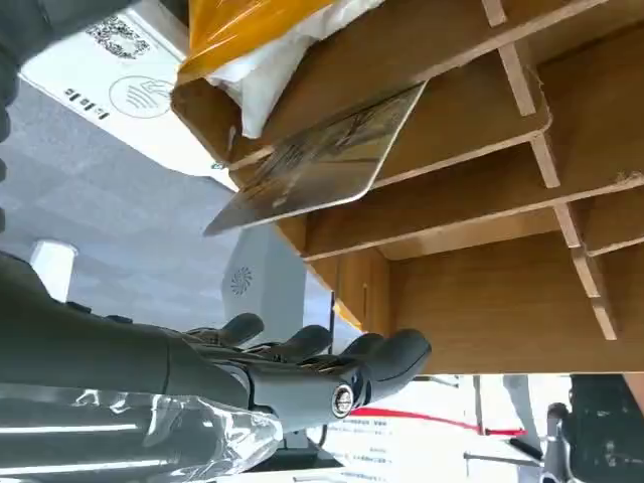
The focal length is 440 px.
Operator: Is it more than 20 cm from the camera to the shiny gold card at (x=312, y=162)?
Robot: No
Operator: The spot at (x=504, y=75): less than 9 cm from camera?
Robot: No
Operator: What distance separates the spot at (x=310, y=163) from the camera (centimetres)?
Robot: It's 12.0 cm away.
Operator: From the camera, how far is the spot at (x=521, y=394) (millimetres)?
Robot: Close to 3113 mm.
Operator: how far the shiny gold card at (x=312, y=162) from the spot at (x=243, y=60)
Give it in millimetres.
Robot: Somewhere around 46 mm.
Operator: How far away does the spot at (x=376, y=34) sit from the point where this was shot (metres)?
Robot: Depth: 0.136 m.
